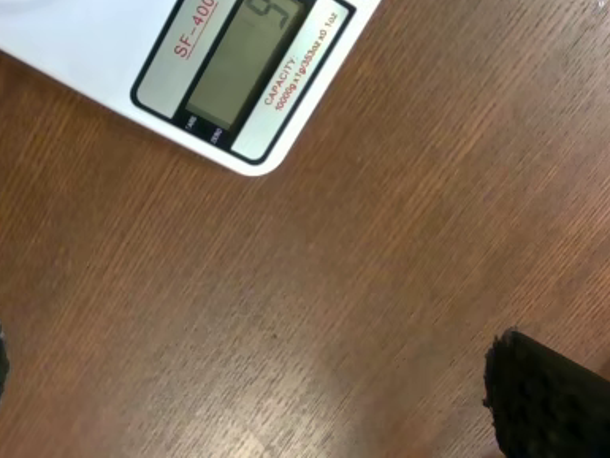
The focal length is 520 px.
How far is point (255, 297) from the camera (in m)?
0.23
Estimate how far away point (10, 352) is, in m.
0.23
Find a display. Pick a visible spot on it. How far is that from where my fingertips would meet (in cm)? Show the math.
Where the fingertips would meet: at (250, 355), depth ≈ 9.5 cm
Display: at (266, 15), depth ≈ 17.9 cm
Forward = object depth - fingertip depth = 17.9 - 9.5 = 8.4 cm
Right of the fingertips ≈ 0.5 cm
Down from the fingertips ≈ -8.9 cm
Total distance = √(forward² + right² + down²) = √(8.4² + 0.5² + (-8.9)²) = 12.2 cm
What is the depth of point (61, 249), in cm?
22.0
